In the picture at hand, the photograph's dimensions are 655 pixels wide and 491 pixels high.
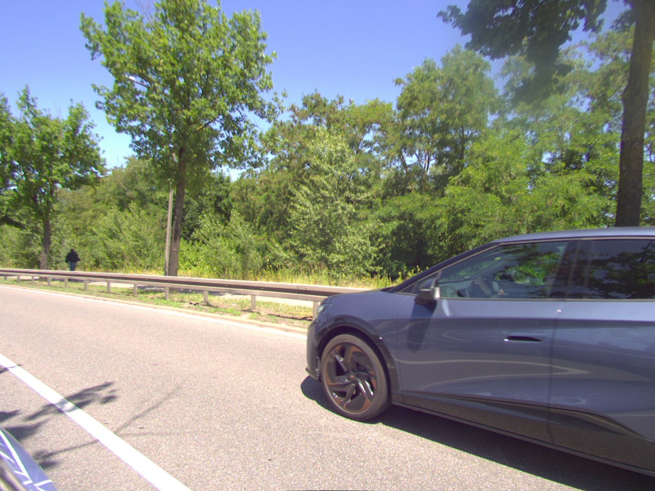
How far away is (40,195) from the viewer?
69.4 feet

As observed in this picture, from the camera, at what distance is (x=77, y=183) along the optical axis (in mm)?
21454

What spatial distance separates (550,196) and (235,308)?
34.7 feet

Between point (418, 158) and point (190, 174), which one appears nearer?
point (190, 174)

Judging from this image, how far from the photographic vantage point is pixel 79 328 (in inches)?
322

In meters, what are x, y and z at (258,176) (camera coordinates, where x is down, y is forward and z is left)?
(-5.14, 31.19, 5.26)

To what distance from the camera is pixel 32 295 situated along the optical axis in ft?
49.4

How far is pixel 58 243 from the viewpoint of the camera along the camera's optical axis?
35.1 m

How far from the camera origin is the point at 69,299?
13.6 meters

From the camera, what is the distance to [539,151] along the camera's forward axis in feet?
52.0

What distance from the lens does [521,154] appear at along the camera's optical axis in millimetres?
16810

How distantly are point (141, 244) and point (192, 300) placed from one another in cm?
1902

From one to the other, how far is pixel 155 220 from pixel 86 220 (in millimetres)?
13494

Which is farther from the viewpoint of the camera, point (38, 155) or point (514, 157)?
point (38, 155)

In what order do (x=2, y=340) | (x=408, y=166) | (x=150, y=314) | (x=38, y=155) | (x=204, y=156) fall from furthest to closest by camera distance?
(x=408, y=166) > (x=38, y=155) > (x=204, y=156) > (x=150, y=314) > (x=2, y=340)

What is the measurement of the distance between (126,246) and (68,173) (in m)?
14.9

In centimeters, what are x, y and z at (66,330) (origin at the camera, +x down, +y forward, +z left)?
(157, 779, 492)

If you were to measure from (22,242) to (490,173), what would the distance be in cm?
3878

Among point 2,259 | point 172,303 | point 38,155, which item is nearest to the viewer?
point 172,303

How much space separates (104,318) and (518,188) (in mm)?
13481

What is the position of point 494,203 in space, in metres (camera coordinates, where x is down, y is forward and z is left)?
(-1.44, 14.38, -5.91)

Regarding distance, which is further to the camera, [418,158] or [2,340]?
[418,158]

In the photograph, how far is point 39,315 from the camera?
9.86 m
